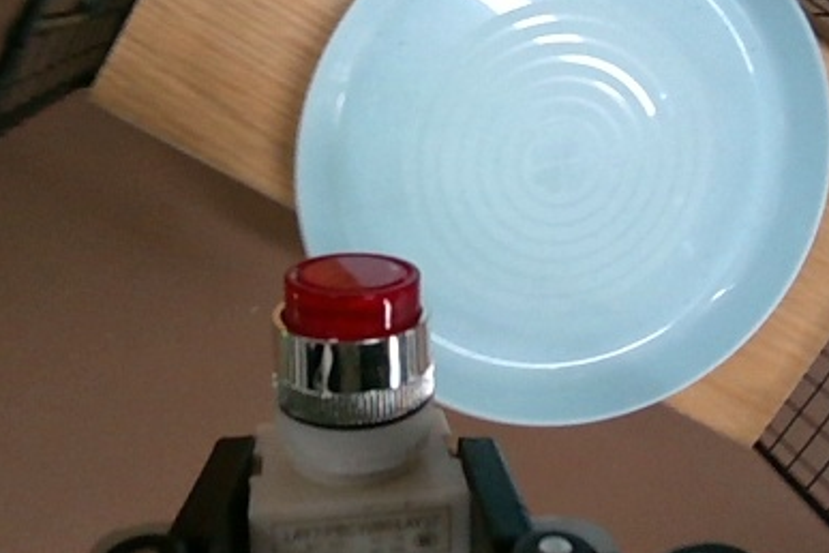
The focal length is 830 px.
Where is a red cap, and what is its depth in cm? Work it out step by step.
Pixel: (337, 296)
Opposite edges: (285, 296), (418, 296)
Apparent span = 418 − 285 = 133 px
Physical span ≈ 2.2 cm
Distance from the camera = focal length × physical span ÷ apparent span = 830 × 2.2 ÷ 133 = 13.7 cm
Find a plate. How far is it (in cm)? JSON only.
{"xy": [566, 110], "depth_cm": 28.8}
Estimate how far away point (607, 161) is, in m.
0.294
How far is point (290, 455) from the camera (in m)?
0.143
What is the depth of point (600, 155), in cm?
29.3
